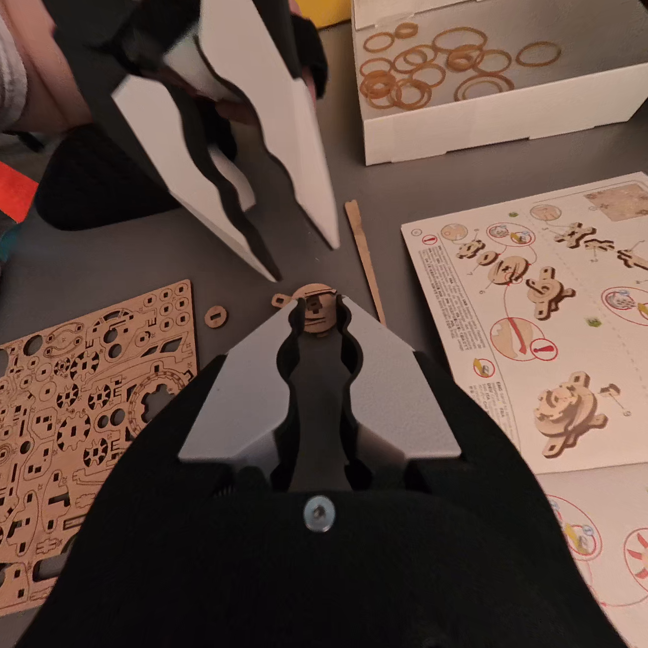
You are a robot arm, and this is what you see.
Q: I need to know if the point at (x=411, y=41) is closer than 20 inches to the camera. Return a boolean.
A: True
Q: Give the 3D distance separating the thin wooden stick at (x=365, y=263) and the small round wooden assembly at (x=317, y=310). In inches, please. A rough figure will do.
A: About 2 inches.
Q: What is the Euclidean distance between the disc at (x=216, y=317) and the white box at (x=456, y=133)? In inches, please. A rough figure will do.
A: About 8 inches.
Q: Distance, the instruction booklet at (x=543, y=316) to the laser-cut wooden parts sheet at (x=87, y=385)? In inches, please. A rough figure will do.
A: About 11 inches.
